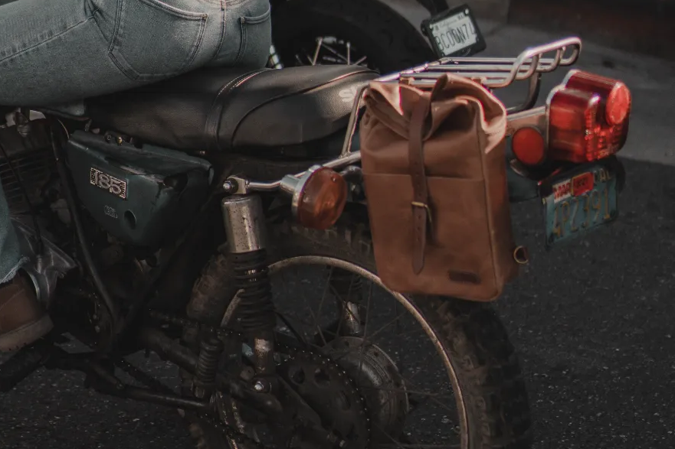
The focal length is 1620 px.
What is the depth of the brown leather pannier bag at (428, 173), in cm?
269.9
